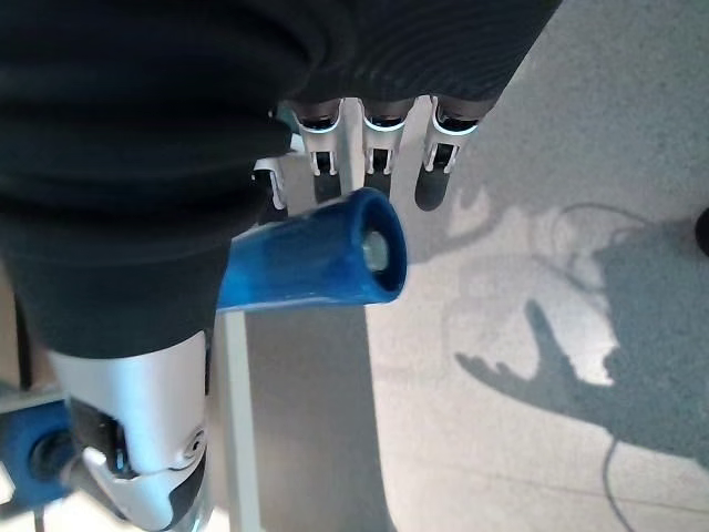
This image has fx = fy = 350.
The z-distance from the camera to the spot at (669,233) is 37cm.
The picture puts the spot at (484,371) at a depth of 49cm.
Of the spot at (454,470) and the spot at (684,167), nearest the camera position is the spot at (684,167).
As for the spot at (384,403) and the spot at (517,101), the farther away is the spot at (384,403).
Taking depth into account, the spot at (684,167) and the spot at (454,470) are 47cm apart.
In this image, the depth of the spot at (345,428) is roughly 62cm.
